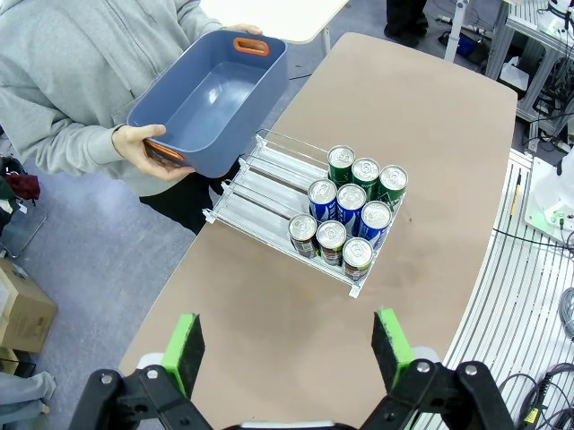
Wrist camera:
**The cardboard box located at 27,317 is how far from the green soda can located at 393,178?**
204 cm

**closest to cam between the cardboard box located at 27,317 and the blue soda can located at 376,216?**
The blue soda can

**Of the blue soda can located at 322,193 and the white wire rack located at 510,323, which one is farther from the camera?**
The white wire rack

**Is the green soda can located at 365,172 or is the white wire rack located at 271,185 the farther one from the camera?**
The white wire rack

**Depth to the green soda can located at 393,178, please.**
55 cm

